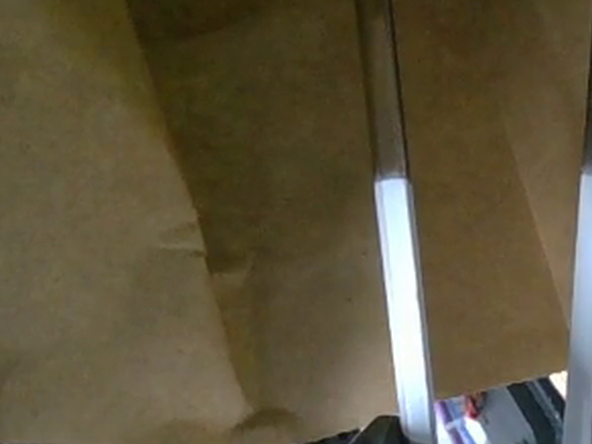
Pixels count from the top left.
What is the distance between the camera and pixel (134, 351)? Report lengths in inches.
That's 6.2 inches.
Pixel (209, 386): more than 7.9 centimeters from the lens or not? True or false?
True.
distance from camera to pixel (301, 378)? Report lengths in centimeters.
Roughly 17.0 centimeters.
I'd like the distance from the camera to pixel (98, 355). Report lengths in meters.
About 0.153 meters from the camera.
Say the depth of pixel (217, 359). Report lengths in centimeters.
About 16.6 centimeters from the camera.
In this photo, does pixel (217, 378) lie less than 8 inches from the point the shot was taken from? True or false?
True.
